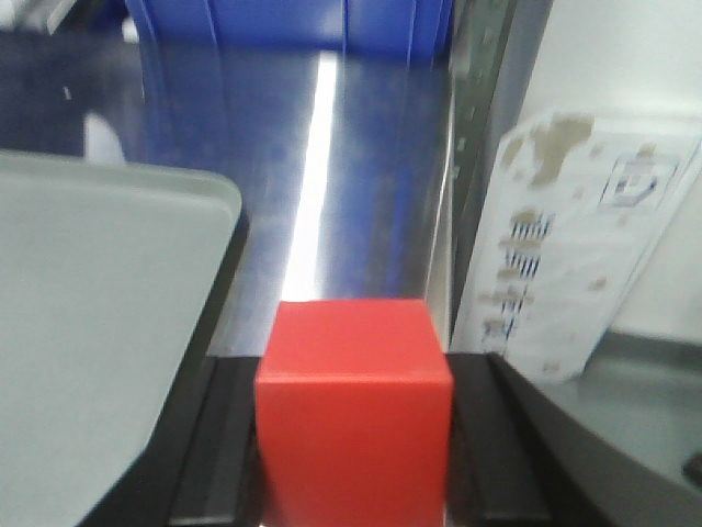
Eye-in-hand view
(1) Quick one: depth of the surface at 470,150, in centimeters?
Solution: Roughly 73.8 centimeters.
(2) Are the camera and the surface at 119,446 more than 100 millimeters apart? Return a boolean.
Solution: True
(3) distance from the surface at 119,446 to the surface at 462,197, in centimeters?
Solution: Roughly 62.5 centimeters.
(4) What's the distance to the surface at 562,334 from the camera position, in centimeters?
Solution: Roughly 108.2 centimeters.
